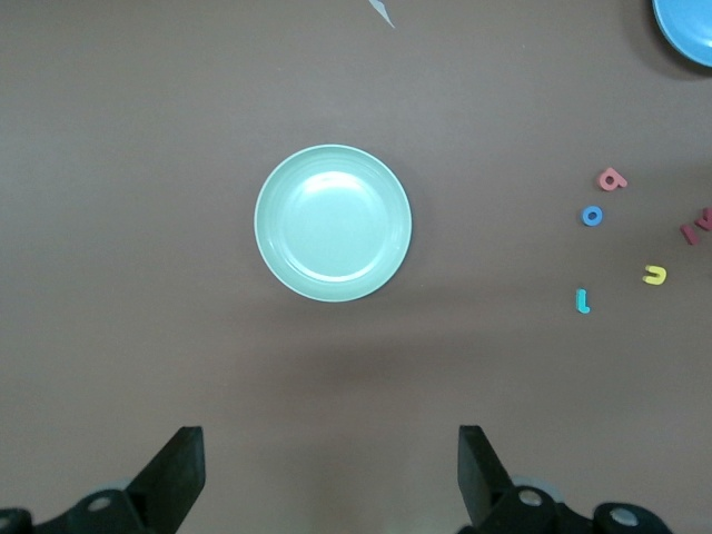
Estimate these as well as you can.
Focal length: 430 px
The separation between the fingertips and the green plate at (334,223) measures 0.417 meters.
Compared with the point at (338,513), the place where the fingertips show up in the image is higher.
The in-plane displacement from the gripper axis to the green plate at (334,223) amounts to 0.023 meters to the left and 0.091 meters up.
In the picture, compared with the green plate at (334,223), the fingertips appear lower.
